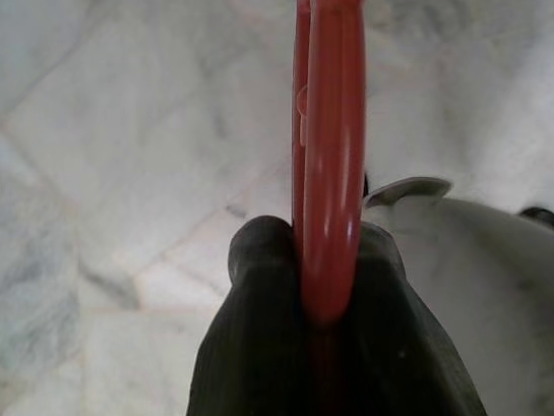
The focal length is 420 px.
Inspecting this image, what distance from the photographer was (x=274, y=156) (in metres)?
0.62

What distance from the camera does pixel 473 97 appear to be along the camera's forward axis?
1.923 feet

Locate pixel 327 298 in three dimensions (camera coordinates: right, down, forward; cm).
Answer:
(0.8, 1.4, 6.3)

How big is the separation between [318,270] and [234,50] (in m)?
0.60

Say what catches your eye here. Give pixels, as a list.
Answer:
- red hanger (328,151)

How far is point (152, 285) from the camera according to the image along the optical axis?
67.5 cm

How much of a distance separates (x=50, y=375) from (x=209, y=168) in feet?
1.55

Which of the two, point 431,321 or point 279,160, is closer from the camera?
point 431,321

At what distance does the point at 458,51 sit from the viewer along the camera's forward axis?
579 millimetres

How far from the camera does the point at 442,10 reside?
572mm

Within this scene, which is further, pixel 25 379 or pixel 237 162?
pixel 25 379

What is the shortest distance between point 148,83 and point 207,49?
0.334 feet

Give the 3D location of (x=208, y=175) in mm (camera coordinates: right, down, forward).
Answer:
(-104, -50, 636)

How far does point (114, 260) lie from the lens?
67.2 centimetres

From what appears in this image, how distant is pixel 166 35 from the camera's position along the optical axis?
611 mm

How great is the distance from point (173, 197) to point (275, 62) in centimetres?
25.4

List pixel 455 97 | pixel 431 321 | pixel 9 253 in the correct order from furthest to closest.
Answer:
1. pixel 9 253
2. pixel 455 97
3. pixel 431 321

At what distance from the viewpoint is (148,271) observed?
67.1 cm
